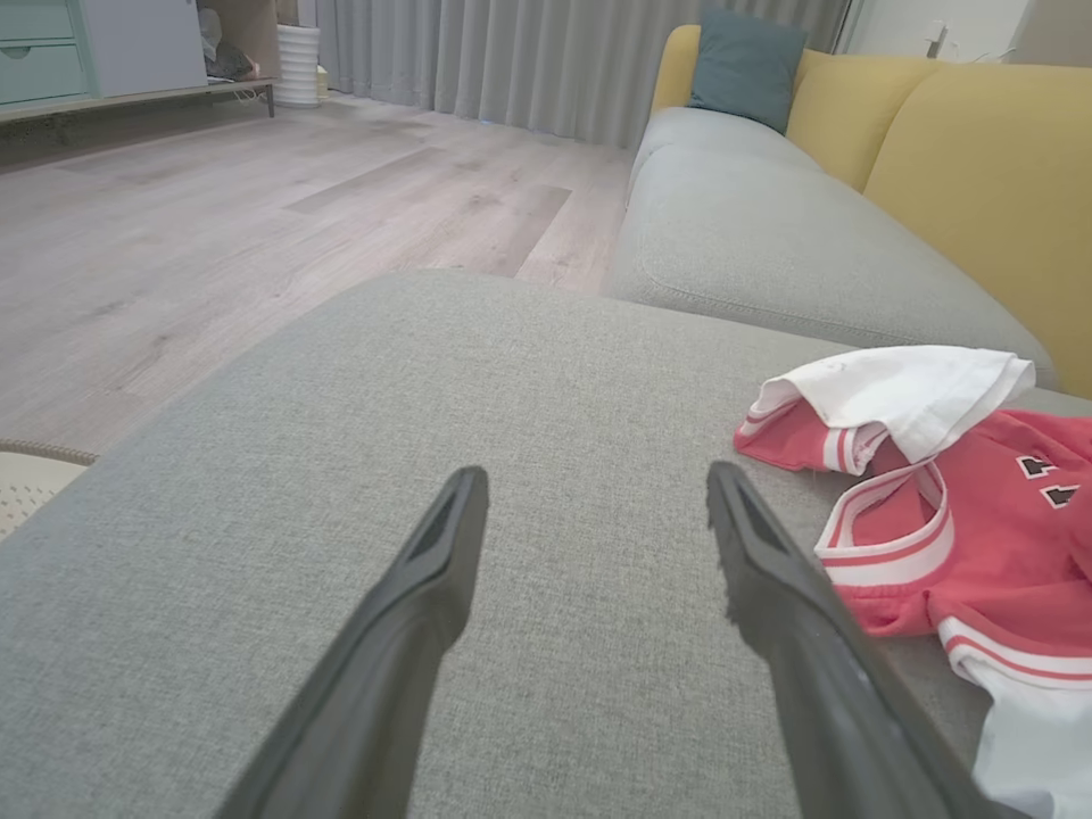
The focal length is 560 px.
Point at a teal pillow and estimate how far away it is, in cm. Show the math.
Location: (747, 58)
Edge pixels: (697, 58), (793, 82)
Size in pixels = √((793 − 697)² + (82 − 58)²) = 99 px
Physical size ≈ 42.7 cm
Distance from the camera = focal length × physical size ÷ size in pixels = 560 × 42.7 ÷ 99 = 241.5 cm
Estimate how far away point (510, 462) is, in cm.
27.5
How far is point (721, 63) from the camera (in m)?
2.337
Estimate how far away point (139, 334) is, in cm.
95.5
